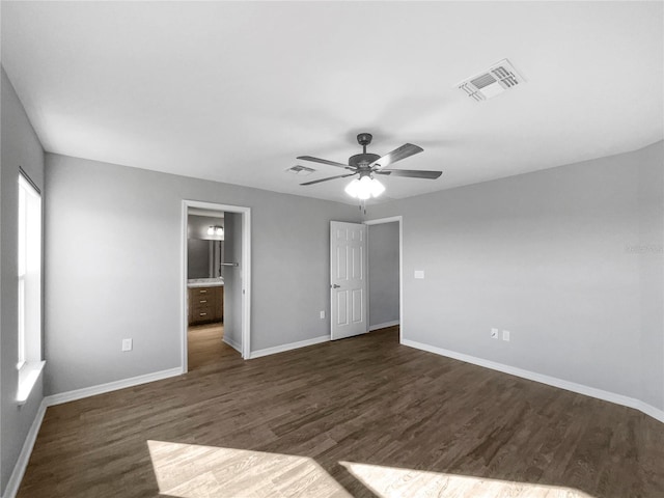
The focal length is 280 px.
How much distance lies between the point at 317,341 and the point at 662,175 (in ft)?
14.6

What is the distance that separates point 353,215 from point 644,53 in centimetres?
412

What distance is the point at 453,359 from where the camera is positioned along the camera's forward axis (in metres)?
4.00

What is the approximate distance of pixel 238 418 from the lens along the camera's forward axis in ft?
8.29

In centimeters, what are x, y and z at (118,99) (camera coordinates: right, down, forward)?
(-139, -98, 186)

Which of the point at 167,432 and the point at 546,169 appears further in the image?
the point at 546,169

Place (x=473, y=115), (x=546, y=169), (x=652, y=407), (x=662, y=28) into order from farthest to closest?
(x=546, y=169) > (x=652, y=407) > (x=473, y=115) > (x=662, y=28)

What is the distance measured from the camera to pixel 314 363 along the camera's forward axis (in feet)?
12.6

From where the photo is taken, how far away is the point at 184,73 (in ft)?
5.26

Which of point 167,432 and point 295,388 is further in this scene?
point 295,388

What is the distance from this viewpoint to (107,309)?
3.04 m

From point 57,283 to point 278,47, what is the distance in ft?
10.2

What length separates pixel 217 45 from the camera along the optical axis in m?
1.40

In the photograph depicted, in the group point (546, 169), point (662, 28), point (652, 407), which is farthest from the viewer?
point (546, 169)

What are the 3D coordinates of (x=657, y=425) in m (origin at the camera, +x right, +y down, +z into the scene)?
(2.75, 1.50, 2.41)

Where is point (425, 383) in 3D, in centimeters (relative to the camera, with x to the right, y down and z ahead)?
(107, 152, 323)

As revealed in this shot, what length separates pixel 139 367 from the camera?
3217 mm

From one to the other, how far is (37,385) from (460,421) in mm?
3651

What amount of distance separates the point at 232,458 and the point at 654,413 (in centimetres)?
360

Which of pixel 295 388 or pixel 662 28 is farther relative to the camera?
pixel 295 388

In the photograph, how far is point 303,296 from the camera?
4.62 meters

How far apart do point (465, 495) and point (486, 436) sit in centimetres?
71

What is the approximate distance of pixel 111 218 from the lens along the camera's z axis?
10.1 feet
